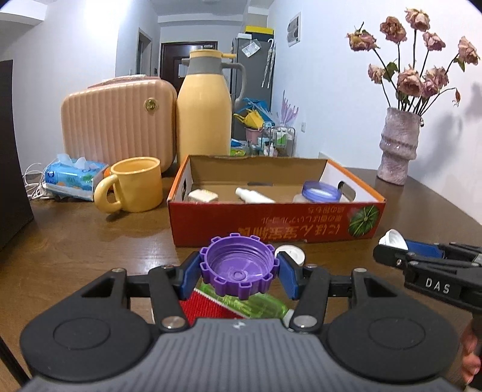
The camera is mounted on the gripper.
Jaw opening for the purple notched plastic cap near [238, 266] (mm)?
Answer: 48 millimeters
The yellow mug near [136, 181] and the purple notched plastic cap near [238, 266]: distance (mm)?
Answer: 277 millimeters
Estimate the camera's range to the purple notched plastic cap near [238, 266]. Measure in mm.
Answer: 152 millimeters
